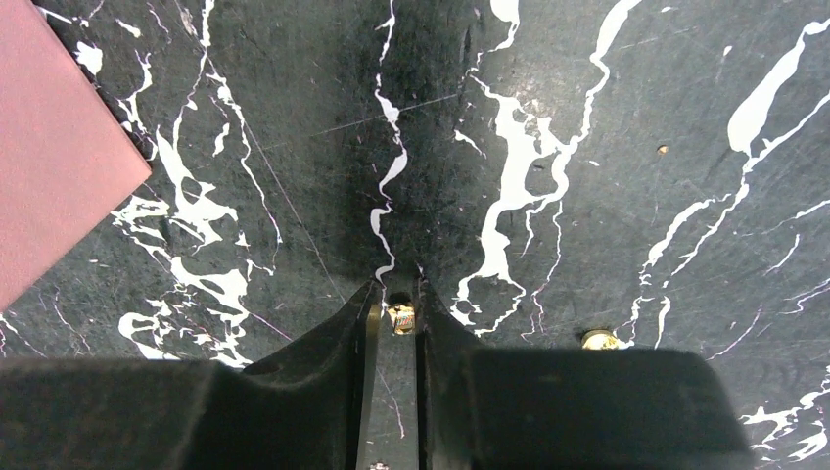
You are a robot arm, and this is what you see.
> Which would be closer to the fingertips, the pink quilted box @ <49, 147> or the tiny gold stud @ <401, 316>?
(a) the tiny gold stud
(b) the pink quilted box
a
